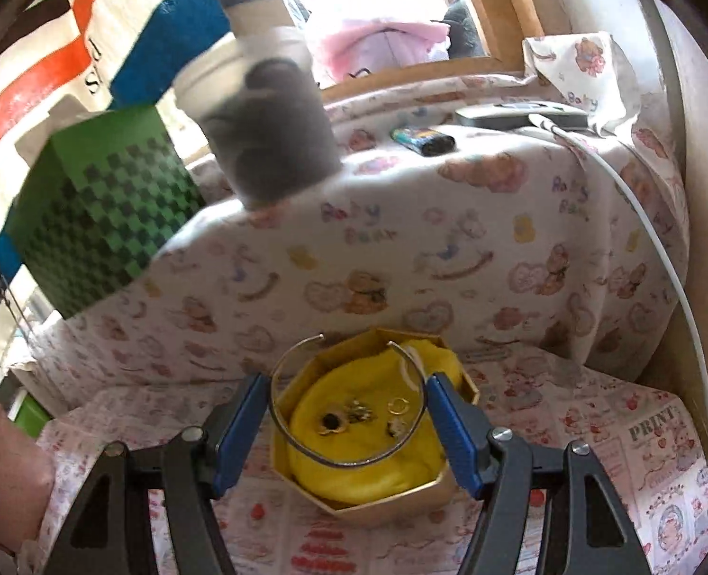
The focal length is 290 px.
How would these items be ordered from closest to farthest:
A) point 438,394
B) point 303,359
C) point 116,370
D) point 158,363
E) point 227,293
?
1. point 438,394
2. point 227,293
3. point 303,359
4. point 158,363
5. point 116,370

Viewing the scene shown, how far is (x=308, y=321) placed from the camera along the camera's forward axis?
7.98 inches

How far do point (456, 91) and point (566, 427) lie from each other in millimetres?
270

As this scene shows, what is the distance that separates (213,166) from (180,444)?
0.850 feet

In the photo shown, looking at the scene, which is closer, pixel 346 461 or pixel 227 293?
pixel 346 461

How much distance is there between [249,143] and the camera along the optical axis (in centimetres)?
14.9

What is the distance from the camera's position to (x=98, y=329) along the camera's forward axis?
23.1cm

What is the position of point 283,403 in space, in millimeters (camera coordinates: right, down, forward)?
(-47, 77, 178)

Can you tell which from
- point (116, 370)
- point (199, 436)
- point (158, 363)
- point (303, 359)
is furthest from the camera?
point (116, 370)

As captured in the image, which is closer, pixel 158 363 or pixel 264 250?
pixel 264 250

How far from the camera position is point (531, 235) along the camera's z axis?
0.482ft

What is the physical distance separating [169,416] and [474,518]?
11.44 inches

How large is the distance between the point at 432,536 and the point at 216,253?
21.2cm

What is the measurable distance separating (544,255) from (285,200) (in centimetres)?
16.3

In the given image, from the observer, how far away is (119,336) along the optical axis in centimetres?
23.4

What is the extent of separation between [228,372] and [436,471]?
0.209 m

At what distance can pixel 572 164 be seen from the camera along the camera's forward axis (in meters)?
0.118

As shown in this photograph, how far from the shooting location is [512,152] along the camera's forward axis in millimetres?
124

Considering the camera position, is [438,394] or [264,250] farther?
[264,250]

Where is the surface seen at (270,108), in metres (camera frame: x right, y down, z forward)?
(-0.046, -0.103, 0.138)

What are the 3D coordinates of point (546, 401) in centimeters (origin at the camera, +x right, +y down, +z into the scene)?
(13.2, 7.6, 15.6)

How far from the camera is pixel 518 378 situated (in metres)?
0.178

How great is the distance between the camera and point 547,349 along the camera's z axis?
204 mm
